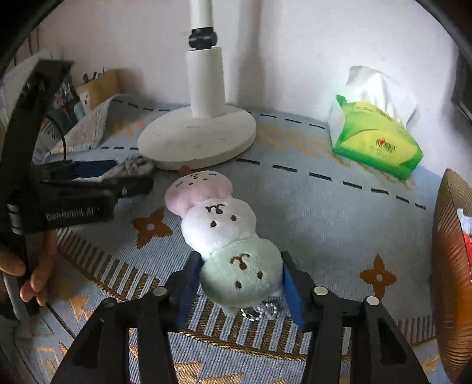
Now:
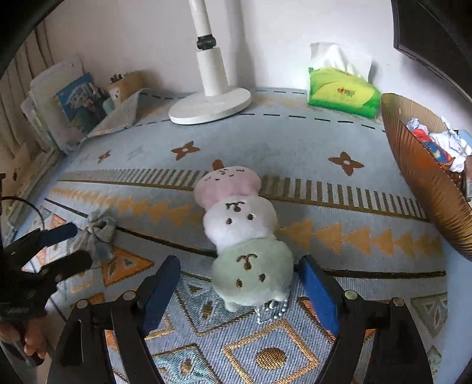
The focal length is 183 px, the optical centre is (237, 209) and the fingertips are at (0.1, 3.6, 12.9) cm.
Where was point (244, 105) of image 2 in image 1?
[246, 144]
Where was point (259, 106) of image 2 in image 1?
[266, 146]
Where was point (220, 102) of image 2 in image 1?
[211, 133]
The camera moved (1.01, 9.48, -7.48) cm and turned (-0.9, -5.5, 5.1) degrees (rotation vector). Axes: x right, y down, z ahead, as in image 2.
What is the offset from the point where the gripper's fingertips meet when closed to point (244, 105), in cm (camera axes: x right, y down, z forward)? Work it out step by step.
In image 1: (246, 144)
Lens distortion: too large to triangulate
Depth by eye ≈ 26.5 cm
Right of the camera ≈ 1.1 cm
Down from the camera ≈ -16.9 cm
Offset = (right, down, depth) − fingertips = (1.1, -16.9, 26.5) − (0.1, 3.6, 12.9) = (1.0, -20.5, 13.6) cm
Between the fingers? no
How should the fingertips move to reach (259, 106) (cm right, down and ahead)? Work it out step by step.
In image 1: (266, 146)
Lens distortion: too large to triangulate
Depth by eye ≈ 27.8 cm
Right of the camera ≈ 3.8 cm
Down from the camera ≈ -17.7 cm
Offset = (right, down, depth) − fingertips = (3.8, -17.7, 27.8) − (0.1, 3.6, 12.9) = (3.7, -21.3, 14.9) cm
Between the fingers? no
